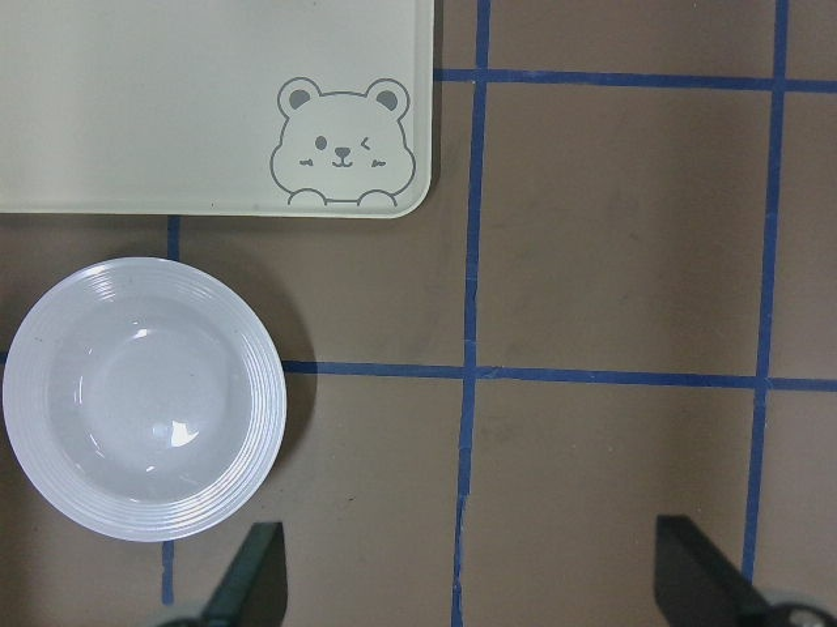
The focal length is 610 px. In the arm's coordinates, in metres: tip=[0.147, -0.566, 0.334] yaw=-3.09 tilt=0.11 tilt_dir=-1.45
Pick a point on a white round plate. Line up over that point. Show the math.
White round plate: pixel (39, 393)
Spot straight below the gripper: (443, 388)
Offset right in the image ≈ -0.319 m
Offset up in the image ≈ 0.005 m
Image right, in the arm's axes = (cos(yaw), sin(yaw)) = (cos(-3.09), sin(-3.09)) = (-0.999, -0.052)
Image up, in the arm's axes = (-sin(yaw), cos(yaw)) = (0.052, -0.999)
Move = offset right * image right + offset up * image up = -0.319 * (-0.999, -0.052) + 0.005 * (0.052, -0.999) = (0.319, 0.012) m
Target = tip + move = (0.147, -0.566) + (0.319, 0.012) = (0.466, -0.554) m
Distance to move = sqrt(0.319^2 + 0.012^2) = 0.319 m
Already lined up (within 0.02 m)? 0.319 >= 0.02, so no
